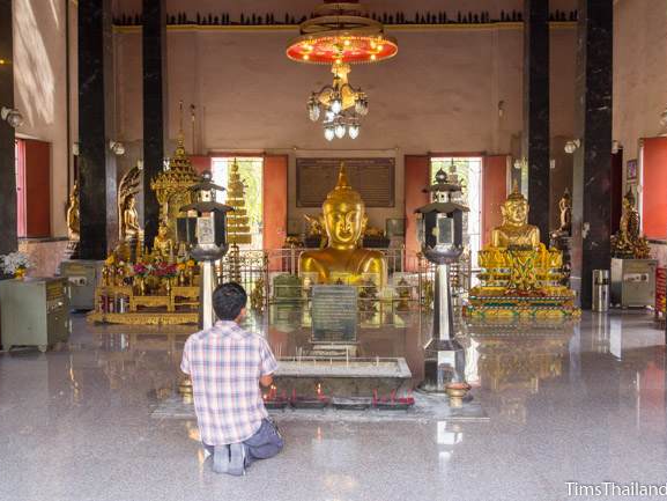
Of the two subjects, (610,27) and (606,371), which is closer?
(606,371)

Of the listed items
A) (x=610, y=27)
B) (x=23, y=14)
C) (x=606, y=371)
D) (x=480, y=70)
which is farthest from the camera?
(x=480, y=70)

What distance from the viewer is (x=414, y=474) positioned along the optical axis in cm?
423

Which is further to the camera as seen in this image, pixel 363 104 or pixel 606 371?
pixel 363 104

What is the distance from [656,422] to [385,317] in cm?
523

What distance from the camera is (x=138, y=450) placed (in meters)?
4.65

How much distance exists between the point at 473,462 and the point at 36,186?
40.2ft

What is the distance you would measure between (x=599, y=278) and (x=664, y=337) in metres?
2.50

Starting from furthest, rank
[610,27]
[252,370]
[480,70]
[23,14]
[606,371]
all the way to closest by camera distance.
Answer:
[480,70], [23,14], [610,27], [606,371], [252,370]

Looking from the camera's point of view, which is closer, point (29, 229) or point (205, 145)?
point (29, 229)

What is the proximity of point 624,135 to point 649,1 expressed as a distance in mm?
2522

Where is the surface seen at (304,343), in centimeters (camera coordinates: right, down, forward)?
(-31, 98, 831)

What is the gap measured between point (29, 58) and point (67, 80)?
182 cm

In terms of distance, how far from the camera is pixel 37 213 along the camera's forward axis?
14.7 metres

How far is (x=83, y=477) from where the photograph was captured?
4.21m

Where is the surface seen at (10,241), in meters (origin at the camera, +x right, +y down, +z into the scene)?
(-3.48, -0.10, 8.45)

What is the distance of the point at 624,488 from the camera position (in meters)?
4.01

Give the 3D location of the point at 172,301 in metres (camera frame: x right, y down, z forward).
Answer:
(-2.01, 0.64, 9.77)

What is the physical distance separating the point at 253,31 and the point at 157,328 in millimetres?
10119

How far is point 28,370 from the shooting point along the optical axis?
696 cm

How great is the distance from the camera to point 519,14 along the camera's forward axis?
17.2 metres

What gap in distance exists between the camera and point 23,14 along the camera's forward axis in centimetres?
1368

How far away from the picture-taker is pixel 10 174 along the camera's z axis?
8.44 meters
